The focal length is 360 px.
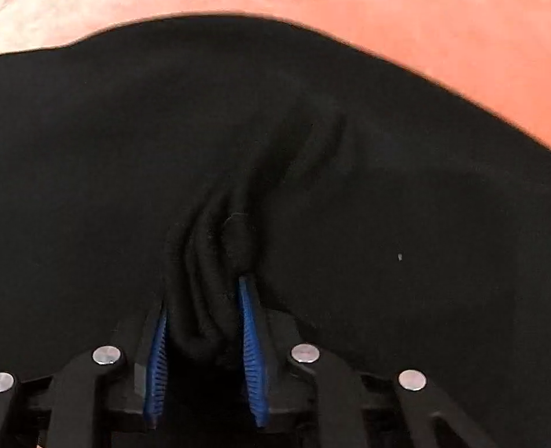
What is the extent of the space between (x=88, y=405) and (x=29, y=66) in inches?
8.89

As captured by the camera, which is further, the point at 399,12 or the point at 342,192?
the point at 399,12

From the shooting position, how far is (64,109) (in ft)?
0.525

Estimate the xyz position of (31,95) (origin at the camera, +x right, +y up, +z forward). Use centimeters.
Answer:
(-14.4, 7.7, 16.7)

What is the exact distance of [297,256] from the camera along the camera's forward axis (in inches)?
5.22

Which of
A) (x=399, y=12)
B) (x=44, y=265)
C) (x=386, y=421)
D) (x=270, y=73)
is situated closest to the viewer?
(x=386, y=421)

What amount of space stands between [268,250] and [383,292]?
4.7 cm

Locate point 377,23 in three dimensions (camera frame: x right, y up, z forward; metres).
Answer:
(0.073, 0.128, 0.202)

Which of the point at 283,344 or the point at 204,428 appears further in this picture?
the point at 204,428

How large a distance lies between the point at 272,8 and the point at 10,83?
186 mm

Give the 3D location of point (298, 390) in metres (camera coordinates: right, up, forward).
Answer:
(0.007, -0.037, 0.074)

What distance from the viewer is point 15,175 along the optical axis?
149mm

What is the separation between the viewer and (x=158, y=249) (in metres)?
0.136

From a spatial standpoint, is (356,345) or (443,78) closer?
(356,345)

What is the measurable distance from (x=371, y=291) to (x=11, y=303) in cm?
15.2

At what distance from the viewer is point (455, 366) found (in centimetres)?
11.7

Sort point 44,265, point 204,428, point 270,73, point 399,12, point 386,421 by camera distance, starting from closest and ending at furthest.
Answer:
1. point 386,421
2. point 204,428
3. point 44,265
4. point 270,73
5. point 399,12

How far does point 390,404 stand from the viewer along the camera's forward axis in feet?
0.237

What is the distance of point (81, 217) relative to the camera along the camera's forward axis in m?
0.141

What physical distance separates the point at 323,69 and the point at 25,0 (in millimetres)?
318

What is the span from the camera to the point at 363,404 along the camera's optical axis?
72 millimetres

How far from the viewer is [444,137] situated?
156 millimetres

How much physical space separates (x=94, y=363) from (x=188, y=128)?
0.114 metres
